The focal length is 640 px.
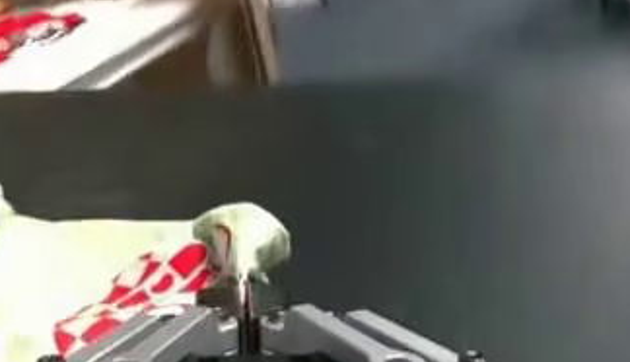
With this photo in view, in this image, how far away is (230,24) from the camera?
1200mm

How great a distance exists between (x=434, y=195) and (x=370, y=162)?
5.5 cm

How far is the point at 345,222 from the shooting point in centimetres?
33.7

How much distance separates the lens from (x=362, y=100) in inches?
18.62

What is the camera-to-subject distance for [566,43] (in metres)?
2.800

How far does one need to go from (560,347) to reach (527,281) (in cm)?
3.7

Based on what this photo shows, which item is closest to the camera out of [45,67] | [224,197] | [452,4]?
[224,197]

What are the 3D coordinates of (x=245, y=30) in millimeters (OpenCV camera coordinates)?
(-134, -291, 1220)

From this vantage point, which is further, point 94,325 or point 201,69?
point 201,69

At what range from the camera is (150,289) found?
292mm

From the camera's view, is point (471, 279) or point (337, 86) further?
point (337, 86)

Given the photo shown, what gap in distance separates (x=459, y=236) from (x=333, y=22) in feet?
12.077

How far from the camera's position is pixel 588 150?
354 mm

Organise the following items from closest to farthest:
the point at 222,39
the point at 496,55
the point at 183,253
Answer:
the point at 183,253
the point at 222,39
the point at 496,55

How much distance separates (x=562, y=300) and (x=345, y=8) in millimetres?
3984

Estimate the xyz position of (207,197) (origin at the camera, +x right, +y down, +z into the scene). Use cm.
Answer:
(-6.6, 1.0, 38.8)

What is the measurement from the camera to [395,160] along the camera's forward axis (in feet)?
1.263

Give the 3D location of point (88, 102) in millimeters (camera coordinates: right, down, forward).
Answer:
(-222, -77, 600)

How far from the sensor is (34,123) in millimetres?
574

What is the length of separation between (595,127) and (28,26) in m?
0.866

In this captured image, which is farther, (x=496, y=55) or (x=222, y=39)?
(x=496, y=55)

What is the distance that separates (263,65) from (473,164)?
784mm

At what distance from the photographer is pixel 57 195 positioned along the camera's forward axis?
0.427 meters
